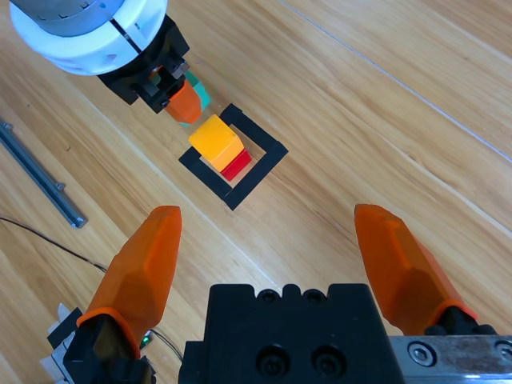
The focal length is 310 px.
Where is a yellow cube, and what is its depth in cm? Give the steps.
Pixel: (214, 140)
Edges: (200, 126), (233, 159)
Size in the image = sqrt((233 - 200)**2 + (159 - 126)**2) = 47 px
Physical size ~ 4.9 cm
Distance = focal length * physical size / size in the image = 310 * 4.9 / 47 = 32.3 cm
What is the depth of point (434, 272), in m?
0.096
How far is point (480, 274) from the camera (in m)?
0.337
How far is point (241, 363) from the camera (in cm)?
6.4
